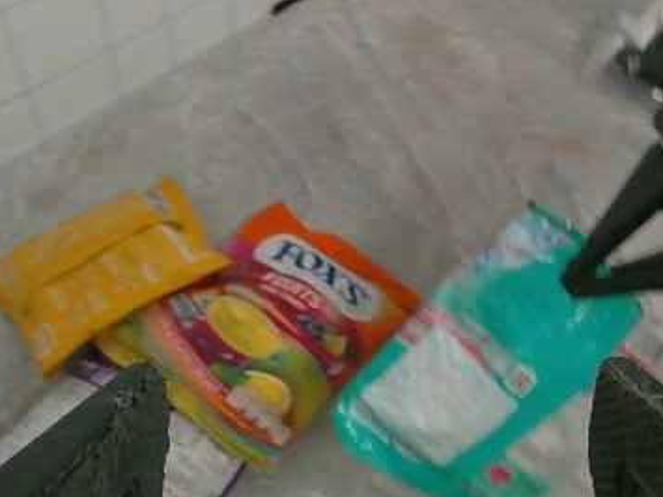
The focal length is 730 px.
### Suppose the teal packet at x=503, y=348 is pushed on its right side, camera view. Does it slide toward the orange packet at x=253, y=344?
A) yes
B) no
A

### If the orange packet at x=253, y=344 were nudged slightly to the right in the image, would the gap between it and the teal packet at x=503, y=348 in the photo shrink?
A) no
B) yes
B

